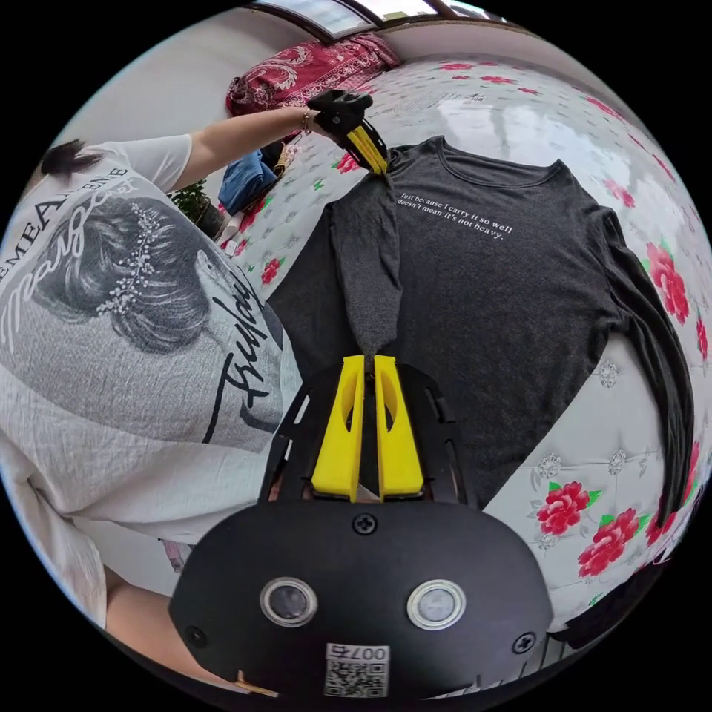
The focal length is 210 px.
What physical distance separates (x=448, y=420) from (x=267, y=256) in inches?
22.08

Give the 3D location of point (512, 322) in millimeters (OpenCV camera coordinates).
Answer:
(172, -48, 191)

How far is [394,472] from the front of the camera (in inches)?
2.44

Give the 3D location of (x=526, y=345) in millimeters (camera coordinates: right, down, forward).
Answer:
(184, -22, 181)

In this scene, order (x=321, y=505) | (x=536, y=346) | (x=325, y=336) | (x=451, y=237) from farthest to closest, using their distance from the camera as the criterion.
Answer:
(x=325, y=336), (x=451, y=237), (x=536, y=346), (x=321, y=505)

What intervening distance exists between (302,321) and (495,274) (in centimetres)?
29.9

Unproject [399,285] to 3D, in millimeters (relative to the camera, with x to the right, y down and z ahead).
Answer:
(55, -107, 264)

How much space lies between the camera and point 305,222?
405 millimetres

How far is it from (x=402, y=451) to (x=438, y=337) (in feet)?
0.64

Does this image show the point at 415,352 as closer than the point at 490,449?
No

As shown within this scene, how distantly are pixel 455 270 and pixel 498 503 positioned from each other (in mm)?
290

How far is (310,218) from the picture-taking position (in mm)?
396

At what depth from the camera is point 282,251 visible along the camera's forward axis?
43.2cm

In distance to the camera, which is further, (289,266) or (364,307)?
(289,266)

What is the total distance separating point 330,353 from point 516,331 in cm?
24.7

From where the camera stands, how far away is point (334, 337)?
0.31 m

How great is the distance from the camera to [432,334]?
0.782ft

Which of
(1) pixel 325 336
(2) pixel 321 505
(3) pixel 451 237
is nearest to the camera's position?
(2) pixel 321 505

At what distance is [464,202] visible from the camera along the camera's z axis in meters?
0.23

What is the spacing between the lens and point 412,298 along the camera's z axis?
0.26 meters

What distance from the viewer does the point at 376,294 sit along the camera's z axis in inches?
10.67

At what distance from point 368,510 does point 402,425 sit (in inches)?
1.43

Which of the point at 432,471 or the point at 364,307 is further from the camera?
the point at 364,307
